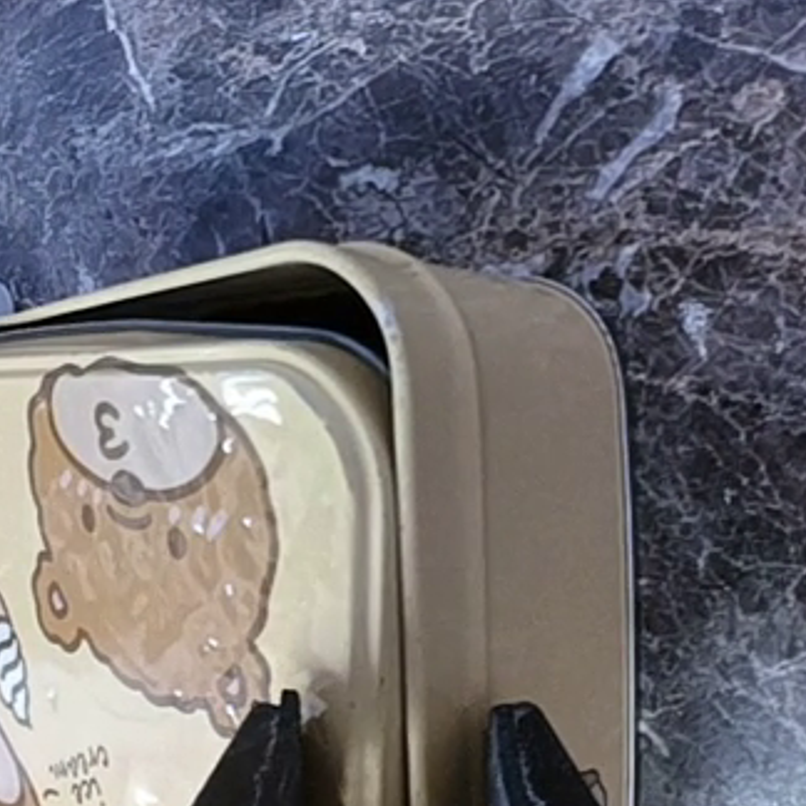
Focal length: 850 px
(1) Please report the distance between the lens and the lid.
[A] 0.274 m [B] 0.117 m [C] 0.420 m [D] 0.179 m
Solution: B
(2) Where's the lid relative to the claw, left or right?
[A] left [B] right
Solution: A
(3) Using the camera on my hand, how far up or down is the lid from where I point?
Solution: 0.007 m up
